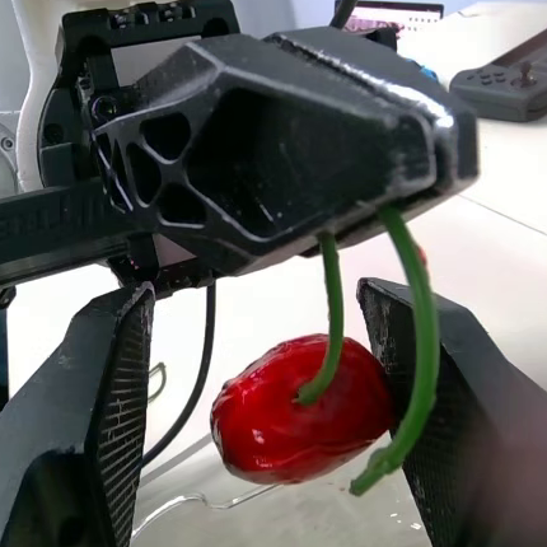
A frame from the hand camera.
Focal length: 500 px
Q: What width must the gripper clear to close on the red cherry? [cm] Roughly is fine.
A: 2
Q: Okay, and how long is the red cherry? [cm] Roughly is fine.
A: 3
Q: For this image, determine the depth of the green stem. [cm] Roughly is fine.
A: 8
